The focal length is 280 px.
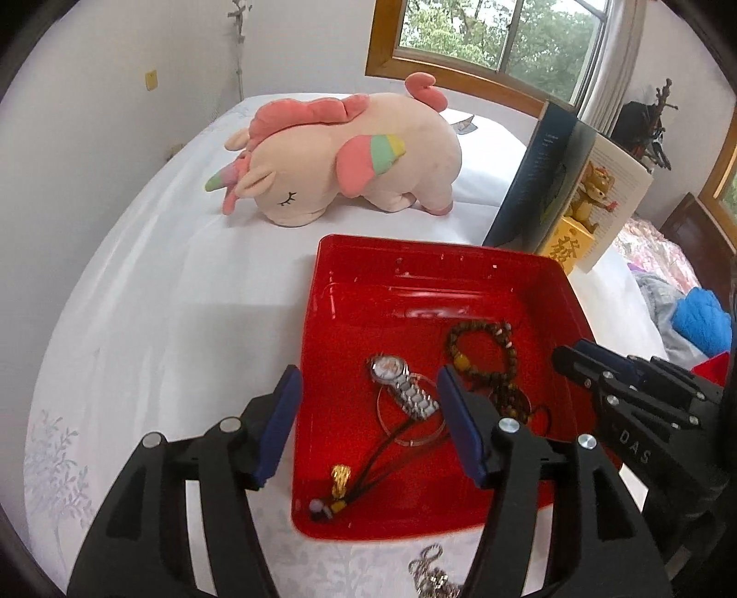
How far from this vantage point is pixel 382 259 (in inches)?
10.33

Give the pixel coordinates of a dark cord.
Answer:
[369, 465]

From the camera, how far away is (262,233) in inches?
12.84

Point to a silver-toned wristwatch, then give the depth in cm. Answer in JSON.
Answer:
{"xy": [403, 384], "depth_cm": 21.6}

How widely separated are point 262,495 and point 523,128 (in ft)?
7.05

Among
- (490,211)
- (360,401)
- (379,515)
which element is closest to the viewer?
(379,515)

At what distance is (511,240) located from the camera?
0.34 m

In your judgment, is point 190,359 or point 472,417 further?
point 190,359

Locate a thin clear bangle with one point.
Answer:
(389,426)

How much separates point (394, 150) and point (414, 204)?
0.452ft

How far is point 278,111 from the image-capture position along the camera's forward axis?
0.22 meters

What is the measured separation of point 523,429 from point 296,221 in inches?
12.63

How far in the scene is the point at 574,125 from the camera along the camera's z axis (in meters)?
0.21

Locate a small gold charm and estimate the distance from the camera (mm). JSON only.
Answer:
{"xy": [342, 479], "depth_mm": 179}

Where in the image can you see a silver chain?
(433, 575)

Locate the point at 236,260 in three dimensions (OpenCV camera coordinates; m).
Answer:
(-0.153, -0.049, 0.297)

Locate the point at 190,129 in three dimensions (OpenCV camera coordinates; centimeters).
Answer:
(-98.3, -95.2, 110.5)

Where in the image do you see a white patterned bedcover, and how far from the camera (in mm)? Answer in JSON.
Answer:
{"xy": [161, 322], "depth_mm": 240}

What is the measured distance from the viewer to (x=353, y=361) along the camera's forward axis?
24.3 centimetres

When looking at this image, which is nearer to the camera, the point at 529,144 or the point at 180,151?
the point at 529,144

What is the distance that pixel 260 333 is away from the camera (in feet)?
0.81

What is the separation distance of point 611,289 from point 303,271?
48.2 cm

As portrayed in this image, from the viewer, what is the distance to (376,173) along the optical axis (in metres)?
0.27
